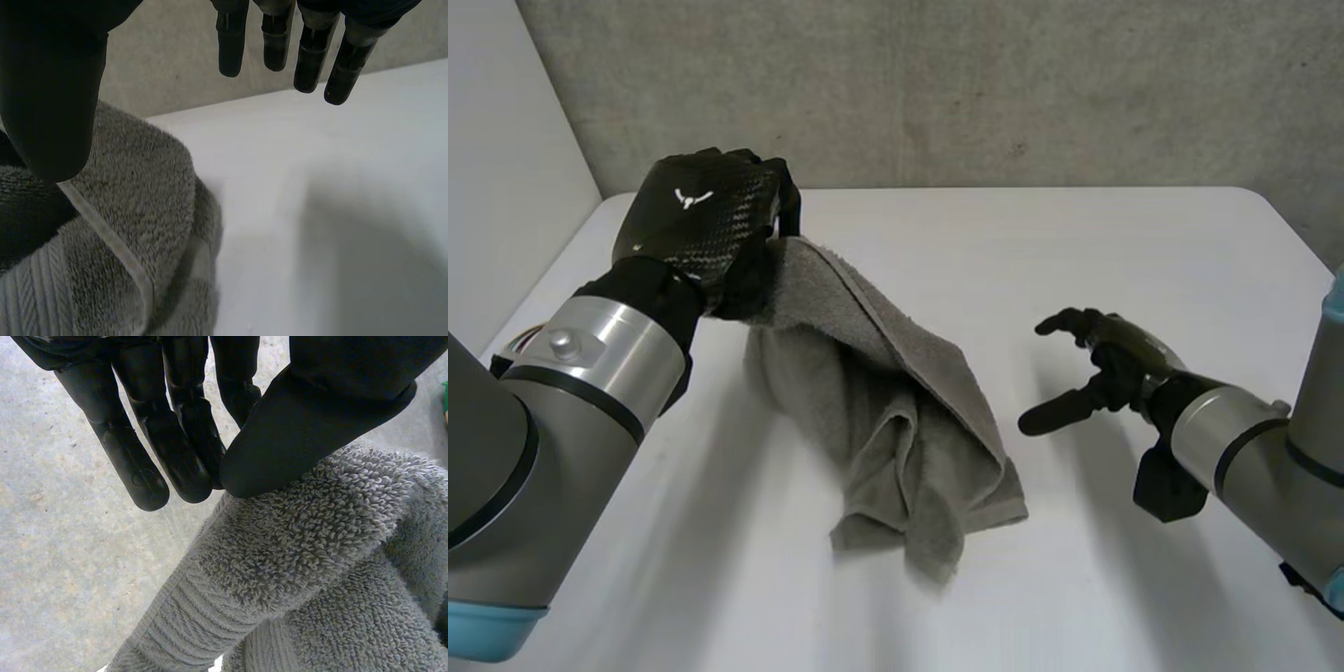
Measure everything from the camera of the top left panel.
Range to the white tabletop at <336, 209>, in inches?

Roughly 13.6 in from the viewpoint.

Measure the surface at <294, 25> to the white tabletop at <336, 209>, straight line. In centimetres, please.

Roughly 46.6 cm.

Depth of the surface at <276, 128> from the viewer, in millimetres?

Depth: 545 mm.

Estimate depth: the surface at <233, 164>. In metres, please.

0.491 m.

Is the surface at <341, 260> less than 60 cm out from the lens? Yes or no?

Yes.

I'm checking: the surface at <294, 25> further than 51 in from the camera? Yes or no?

No.

